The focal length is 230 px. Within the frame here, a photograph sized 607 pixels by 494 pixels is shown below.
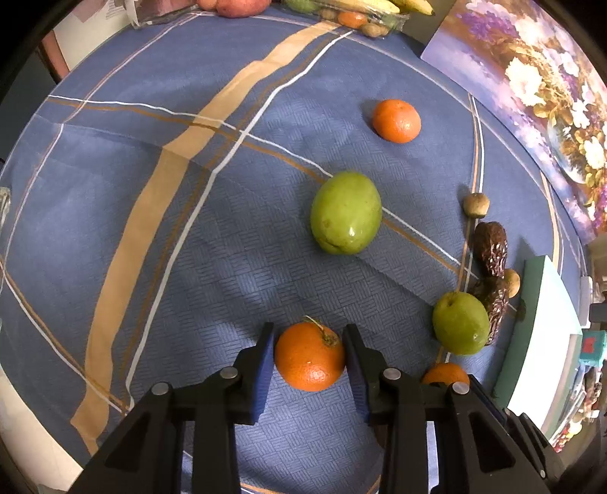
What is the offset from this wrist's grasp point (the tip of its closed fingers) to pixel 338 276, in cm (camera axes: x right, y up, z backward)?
(1.8, 2.9, -0.5)

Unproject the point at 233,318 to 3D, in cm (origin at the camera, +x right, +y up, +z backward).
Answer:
(-4.1, -2.8, -12.2)

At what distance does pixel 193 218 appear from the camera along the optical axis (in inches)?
4.90

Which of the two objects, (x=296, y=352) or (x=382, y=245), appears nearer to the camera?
(x=296, y=352)

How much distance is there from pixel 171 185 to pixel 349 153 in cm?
12.2

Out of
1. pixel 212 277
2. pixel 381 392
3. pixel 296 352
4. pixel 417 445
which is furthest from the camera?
pixel 212 277

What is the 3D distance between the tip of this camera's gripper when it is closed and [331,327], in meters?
0.01

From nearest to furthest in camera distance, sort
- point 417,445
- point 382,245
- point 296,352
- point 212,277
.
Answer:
point 417,445, point 296,352, point 212,277, point 382,245

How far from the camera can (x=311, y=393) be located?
0.12 metres

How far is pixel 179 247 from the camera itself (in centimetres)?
12.1

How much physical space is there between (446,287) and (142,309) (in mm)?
205

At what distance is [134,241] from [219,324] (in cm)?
7.6

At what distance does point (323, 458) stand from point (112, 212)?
0.22 m

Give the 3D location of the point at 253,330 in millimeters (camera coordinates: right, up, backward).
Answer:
(-30, -35, -123)

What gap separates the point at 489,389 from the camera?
0.15 metres

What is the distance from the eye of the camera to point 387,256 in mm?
143

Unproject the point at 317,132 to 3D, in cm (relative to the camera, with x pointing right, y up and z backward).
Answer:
(0.7, 9.7, -14.7)

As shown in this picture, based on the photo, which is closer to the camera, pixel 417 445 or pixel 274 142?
pixel 417 445

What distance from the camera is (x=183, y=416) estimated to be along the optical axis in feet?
0.20

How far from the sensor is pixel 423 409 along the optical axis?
56 millimetres

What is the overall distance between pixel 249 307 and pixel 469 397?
4.47 inches

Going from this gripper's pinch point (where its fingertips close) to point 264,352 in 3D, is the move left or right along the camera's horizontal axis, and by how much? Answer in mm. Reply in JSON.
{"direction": "left", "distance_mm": 18}

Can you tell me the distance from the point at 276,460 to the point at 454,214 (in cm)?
22.5

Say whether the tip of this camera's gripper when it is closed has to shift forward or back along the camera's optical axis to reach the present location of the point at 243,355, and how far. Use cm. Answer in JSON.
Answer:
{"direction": "back", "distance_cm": 4.1}

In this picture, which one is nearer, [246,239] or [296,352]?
[296,352]

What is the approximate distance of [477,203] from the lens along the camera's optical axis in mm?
150

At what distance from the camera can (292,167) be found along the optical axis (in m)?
0.14
